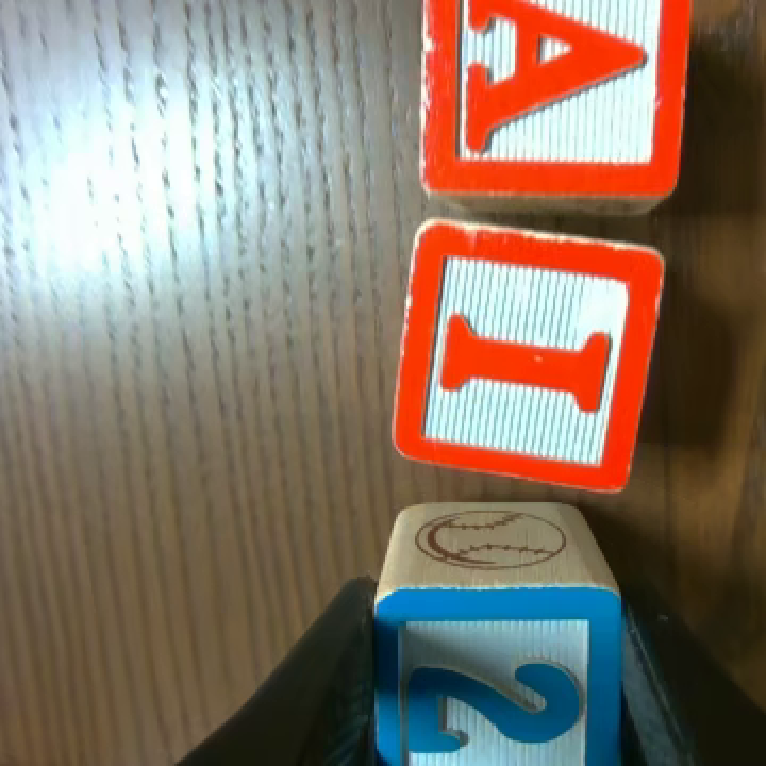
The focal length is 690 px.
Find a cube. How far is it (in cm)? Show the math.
Location: (496, 594)
Edge pixels: (375, 635), (620, 635)
Size in the image = 620 - 375 = 245 px
Real size ~ 2.9 cm
Depth = focal length * real size / size in the image = 690 * 2.9 / 245 = 8.2 cm
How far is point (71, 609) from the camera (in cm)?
13.2
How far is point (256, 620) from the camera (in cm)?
12.8
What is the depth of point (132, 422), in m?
0.124
